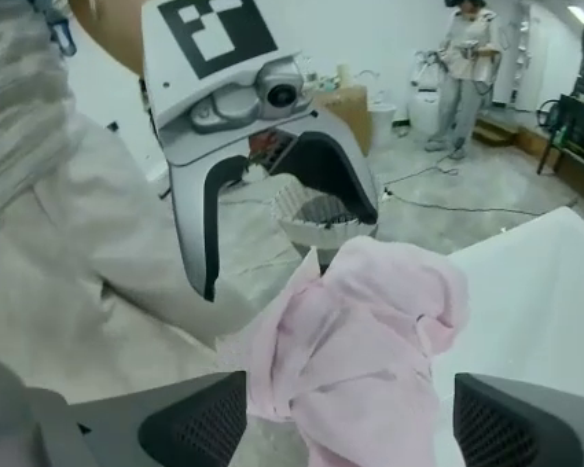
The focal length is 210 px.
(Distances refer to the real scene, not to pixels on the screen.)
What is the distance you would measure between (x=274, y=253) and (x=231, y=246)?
0.34 metres

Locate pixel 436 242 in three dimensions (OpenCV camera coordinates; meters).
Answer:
(0.788, 0.024, 0.972)

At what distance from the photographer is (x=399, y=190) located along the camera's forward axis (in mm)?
1418

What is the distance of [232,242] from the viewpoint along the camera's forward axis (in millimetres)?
1446

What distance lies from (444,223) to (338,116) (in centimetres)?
126.7

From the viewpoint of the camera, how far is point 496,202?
107.7cm

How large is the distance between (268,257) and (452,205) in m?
1.27

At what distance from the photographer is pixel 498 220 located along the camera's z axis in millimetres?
957

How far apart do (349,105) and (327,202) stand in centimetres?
120.2

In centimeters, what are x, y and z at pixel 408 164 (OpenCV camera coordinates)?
(103.2, -68.1, 171.0)

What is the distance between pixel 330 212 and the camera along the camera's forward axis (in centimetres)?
101.8

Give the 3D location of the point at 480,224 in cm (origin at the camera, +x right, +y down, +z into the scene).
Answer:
(114.9, -10.9, 97.4)

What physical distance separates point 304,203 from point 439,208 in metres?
0.92

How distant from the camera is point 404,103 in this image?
2374 mm

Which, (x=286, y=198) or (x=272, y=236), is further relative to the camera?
(x=272, y=236)

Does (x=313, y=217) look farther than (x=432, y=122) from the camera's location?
No

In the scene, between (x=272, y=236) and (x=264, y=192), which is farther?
(x=264, y=192)

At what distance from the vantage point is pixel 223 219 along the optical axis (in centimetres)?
172.5

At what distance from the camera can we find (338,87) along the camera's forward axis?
1678 millimetres

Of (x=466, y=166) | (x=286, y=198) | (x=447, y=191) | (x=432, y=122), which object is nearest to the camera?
(x=286, y=198)

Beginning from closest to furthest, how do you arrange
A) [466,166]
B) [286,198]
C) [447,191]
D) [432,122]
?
[286,198]
[447,191]
[466,166]
[432,122]

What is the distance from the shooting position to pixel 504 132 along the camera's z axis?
175.9 centimetres

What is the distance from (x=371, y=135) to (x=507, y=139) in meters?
1.85
